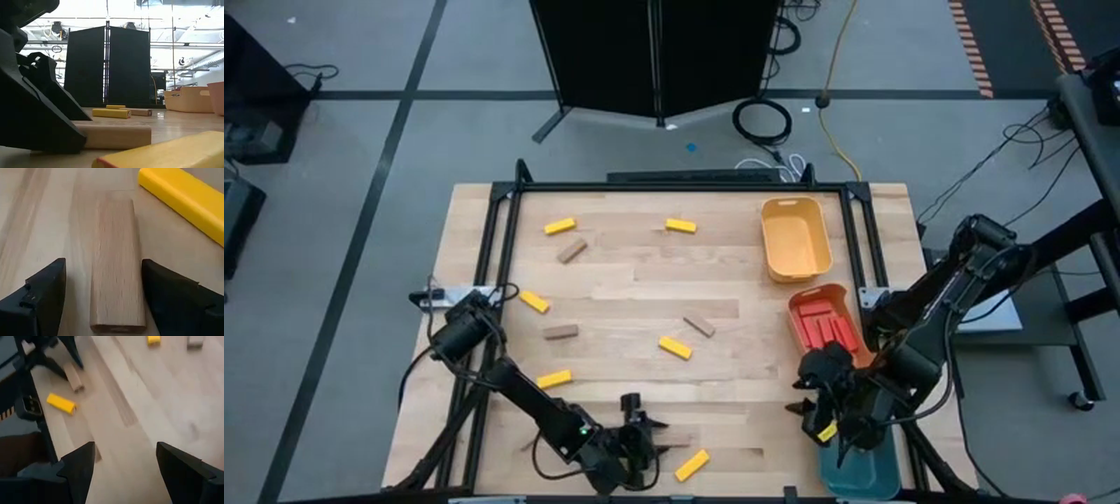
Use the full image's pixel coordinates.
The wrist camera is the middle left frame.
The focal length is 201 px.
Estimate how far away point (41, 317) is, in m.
0.064
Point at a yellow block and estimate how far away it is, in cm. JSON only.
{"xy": [200, 201], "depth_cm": 12.1}
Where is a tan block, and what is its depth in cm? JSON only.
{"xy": [117, 262], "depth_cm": 9.9}
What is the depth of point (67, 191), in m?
0.158
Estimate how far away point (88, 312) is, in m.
0.101
